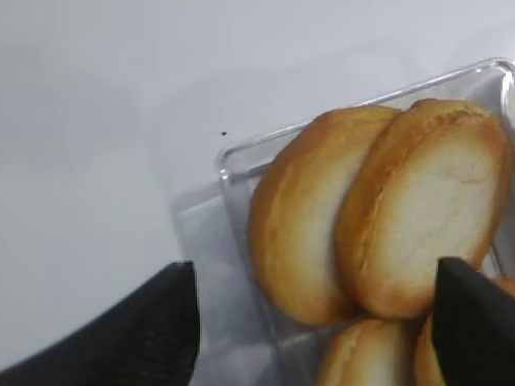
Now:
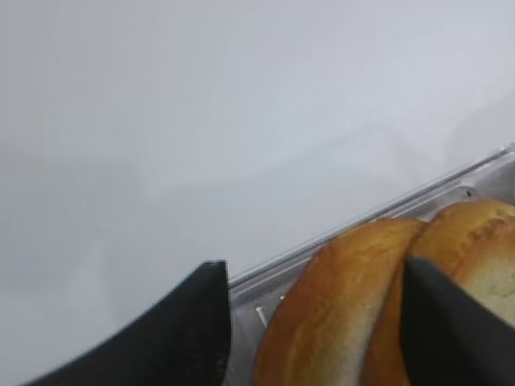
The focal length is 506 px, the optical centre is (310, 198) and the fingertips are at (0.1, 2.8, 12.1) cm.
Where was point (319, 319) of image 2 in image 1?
[305, 162]
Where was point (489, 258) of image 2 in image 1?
[450, 140]
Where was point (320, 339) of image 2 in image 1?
[304, 179]
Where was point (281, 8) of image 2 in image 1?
out of view
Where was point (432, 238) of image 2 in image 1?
[407, 118]
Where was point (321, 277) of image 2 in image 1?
[312, 133]
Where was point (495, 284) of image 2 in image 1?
[454, 166]
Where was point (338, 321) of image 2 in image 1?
[320, 170]
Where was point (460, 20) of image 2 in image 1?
out of view
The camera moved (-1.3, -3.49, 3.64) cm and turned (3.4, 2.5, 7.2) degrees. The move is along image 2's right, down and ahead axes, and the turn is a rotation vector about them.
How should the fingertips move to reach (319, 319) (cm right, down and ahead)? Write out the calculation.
Match in image 1: (305, 162)
Lens distortion: small
With the camera's turn undone = (305, 162) rotated by (-3.4, -2.5, -7.2) degrees = (280, 194)
Shift in y = 194 - 319 = -125 px
Pixels from centre = 194 - 198 = -4 px
Depth = (focal length * move down - pixels from centre * move ahead) / shift = (506 * (-3.49) - (-4) * 3.64) / (-125) = (-1765.94 - (-14.56)) / (-125) = -1751.38 / (-125) = 14.0 cm
Right of the camera = (x - centre x) * depth / focal length = (319 - 310) * 14.0 / 506 = 0.2 cm
Down from the camera = (y - centre y) * depth / focal length = (319 - 198) * 14.0 / 506 = 3.3 cm
Offset = (right, down, depth) - fingertips = (0.2, 3.3, 14.0) - (0.1, 2.8, 12.1) = (0.1, 0.5, 1.9) cm
Would the fingertips close on that exact spot? no
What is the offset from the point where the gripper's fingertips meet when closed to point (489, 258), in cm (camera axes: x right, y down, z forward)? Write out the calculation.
Match in image 1: (450, 140)
Lens distortion: small
With the camera's turn undone = (450, 140) rotated by (-3.4, -2.5, -7.2) degrees = (419, 155)
Shift in y = 155 - 258 = -103 px
Pixels from centre = 155 - 198 = -43 px
Depth = (focal length * move down - pixels from centre * move ahead) / shift = (506 * (-3.49) - (-43) * 3.64) / (-103) = (-1765.94 - (-156.52)) / (-103) = -1609.42 / (-103) = 15.6 cm
Right of the camera = (x - centre x) * depth / focal length = (489 - 310) * 15.6 / 506 = 5.5 cm
Down from the camera = (y - centre y) * depth / focal length = (258 - 198) * 15.6 / 506 = 1.8 cm
Offset = (right, down, depth) - fingertips = (5.5, 1.8, 15.6) - (0.1, 2.8, 12.1) = (5.4, -1.0, 3.5) cm
Would the fingertips close on that exact spot? no
